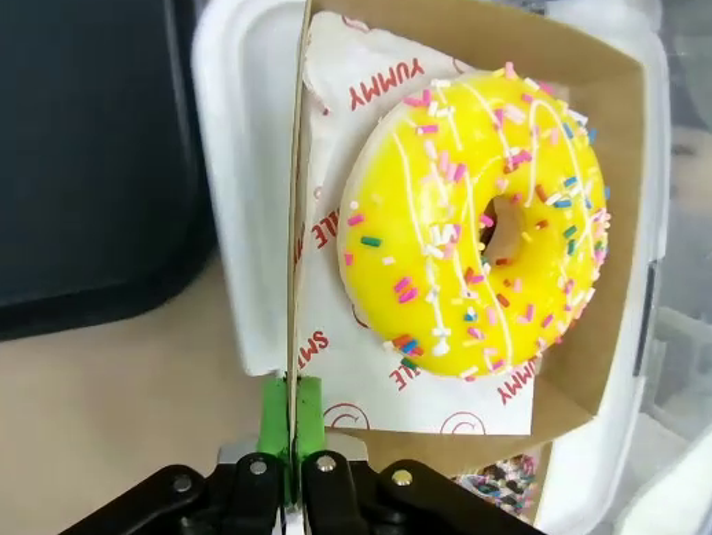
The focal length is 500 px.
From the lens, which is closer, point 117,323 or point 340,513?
point 340,513

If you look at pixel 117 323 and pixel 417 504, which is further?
pixel 117 323

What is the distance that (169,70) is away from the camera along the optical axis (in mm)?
195

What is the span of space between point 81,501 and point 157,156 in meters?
0.20

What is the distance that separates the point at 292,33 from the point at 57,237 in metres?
0.14

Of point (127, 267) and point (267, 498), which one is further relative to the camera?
point (127, 267)

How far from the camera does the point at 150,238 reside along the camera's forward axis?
0.692ft

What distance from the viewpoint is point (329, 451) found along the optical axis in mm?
103

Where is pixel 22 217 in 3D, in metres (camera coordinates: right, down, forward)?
(-0.156, -0.023, 0.198)

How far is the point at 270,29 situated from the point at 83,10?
8.8cm

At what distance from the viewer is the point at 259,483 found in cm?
9.1

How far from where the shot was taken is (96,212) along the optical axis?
20.4 centimetres

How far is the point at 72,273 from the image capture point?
0.21 metres

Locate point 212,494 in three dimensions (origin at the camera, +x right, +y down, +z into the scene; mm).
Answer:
(-28, 46, 92)

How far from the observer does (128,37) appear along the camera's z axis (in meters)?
0.19

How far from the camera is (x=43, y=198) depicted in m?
0.20

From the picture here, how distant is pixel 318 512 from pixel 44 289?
0.627ft
